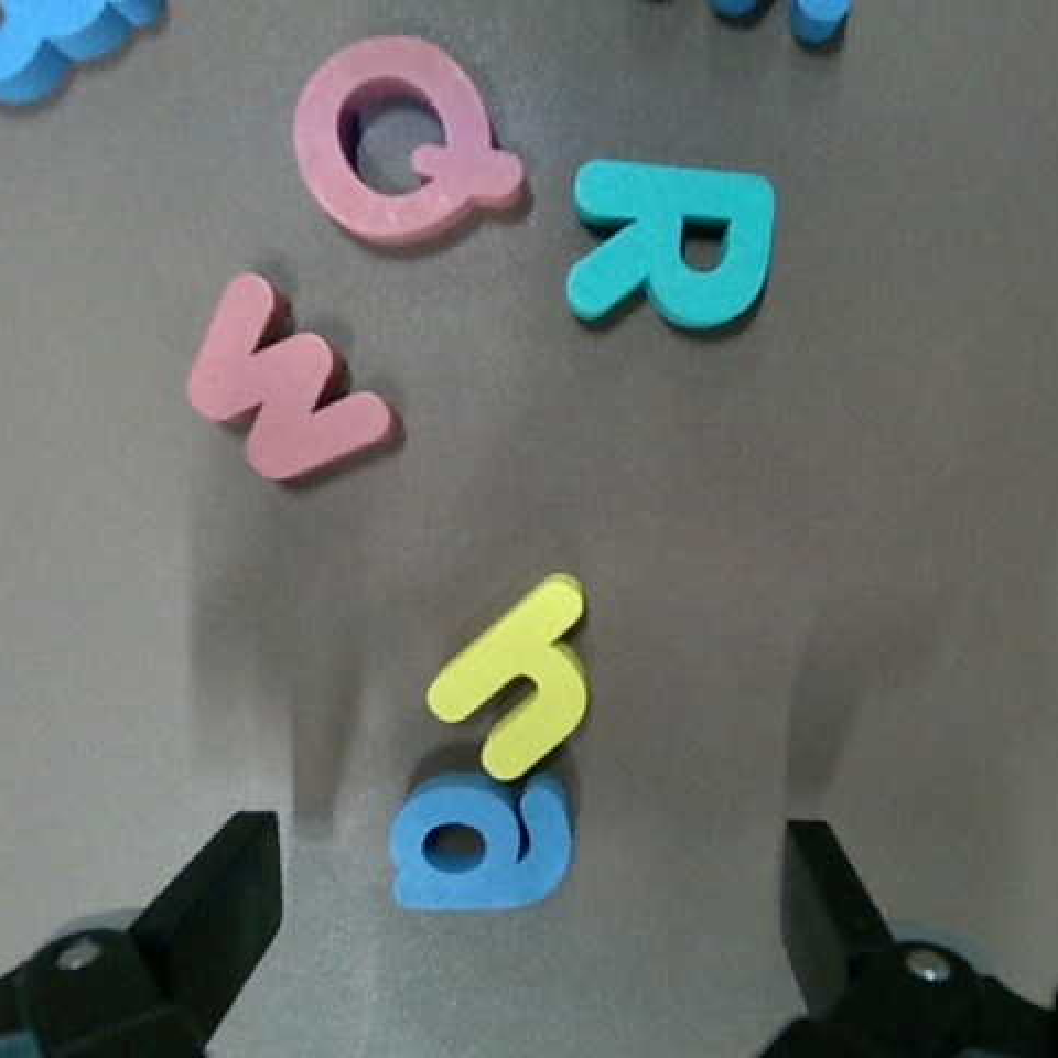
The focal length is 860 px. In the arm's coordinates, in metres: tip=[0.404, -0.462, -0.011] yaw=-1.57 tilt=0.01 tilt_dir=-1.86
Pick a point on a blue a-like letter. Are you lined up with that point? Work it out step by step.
Blue a-like letter: pixel (14, 60)
Spot straight below the gripper: (532, 861)
Error right in the image ≈ -0.081 m
Error up in the image ≈ 0.144 m
Image right, in the arm's axes = (cos(yaw), sin(yaw)) = (cos(-1.57), sin(-1.57)) = (0.001, -1.000)
Image up, in the arm's axes = (-sin(yaw), cos(yaw)) = (1.000, 0.001)
Move = error right × image right + error up × image up = -0.081 × (0.001, -1.000) + 0.144 × (1.000, 0.001) = (0.144, 0.081) m
Target = tip + move = (0.404, -0.462) + (0.144, 0.081) = (0.548, -0.381) m
Distance to move = √(0.144² + 0.081²) = 0.165 m
Lined up (within 0.02 m)? 0.165 ≥ 0.02, so no
